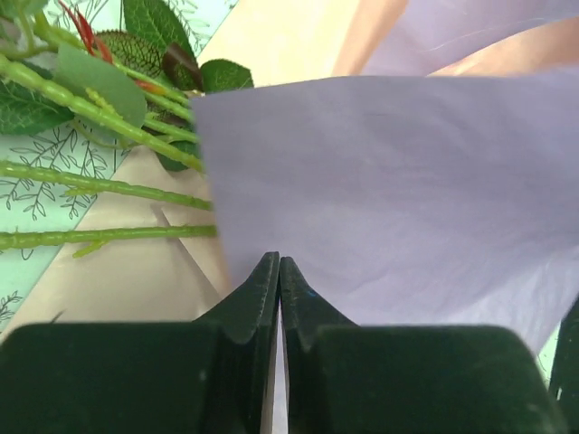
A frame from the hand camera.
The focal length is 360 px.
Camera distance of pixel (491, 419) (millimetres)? 29mm
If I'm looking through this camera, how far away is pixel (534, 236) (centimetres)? 23.2cm
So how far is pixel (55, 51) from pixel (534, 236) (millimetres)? 278mm
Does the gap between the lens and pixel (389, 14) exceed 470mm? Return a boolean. false
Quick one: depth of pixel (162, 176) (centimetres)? 17.5cm
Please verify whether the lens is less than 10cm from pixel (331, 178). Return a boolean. false
